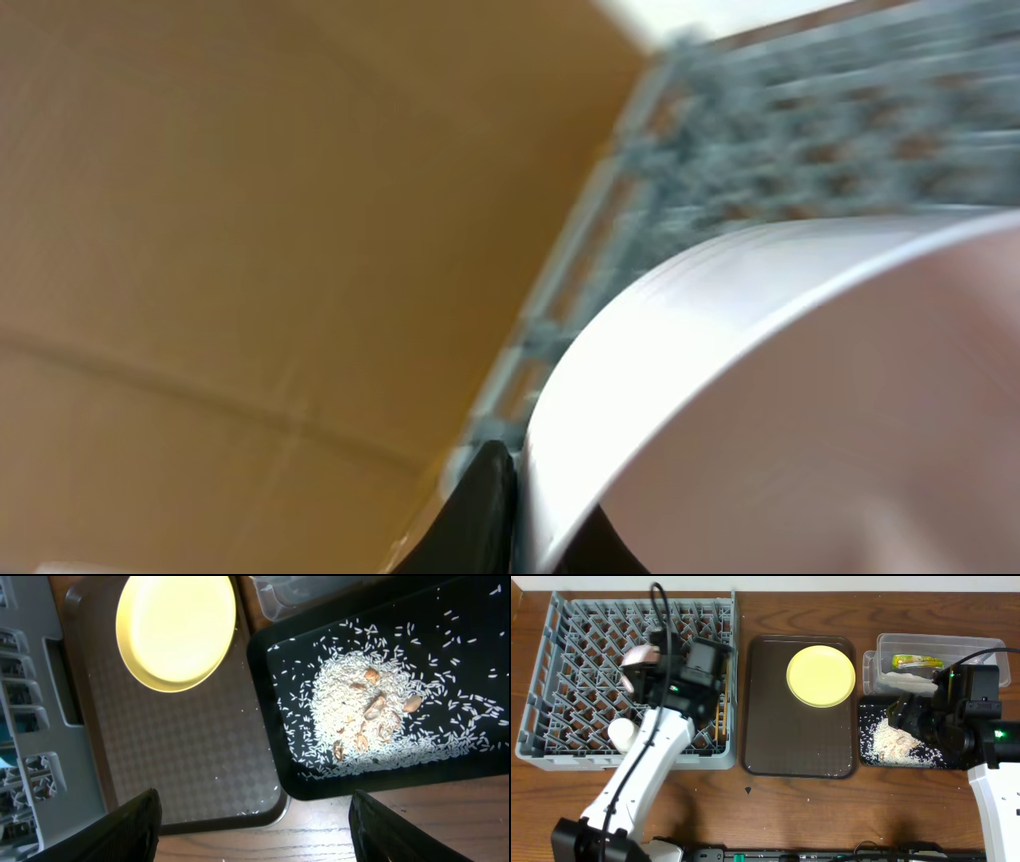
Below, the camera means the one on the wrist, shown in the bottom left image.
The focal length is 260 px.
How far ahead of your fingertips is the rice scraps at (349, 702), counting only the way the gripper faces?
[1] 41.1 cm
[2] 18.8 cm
[2]
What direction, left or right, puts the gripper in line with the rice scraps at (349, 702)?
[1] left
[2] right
[2]
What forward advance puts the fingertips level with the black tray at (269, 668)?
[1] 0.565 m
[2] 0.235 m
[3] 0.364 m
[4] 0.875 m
[2]
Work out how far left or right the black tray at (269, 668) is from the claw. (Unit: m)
right 0.019 m
